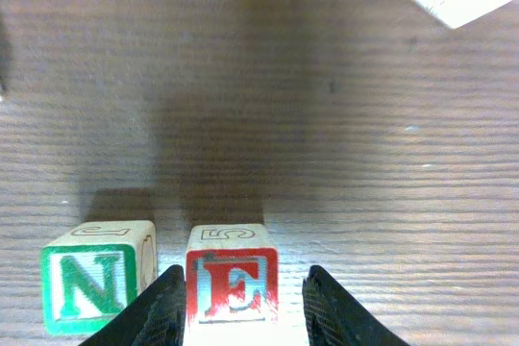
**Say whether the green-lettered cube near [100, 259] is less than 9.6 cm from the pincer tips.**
yes

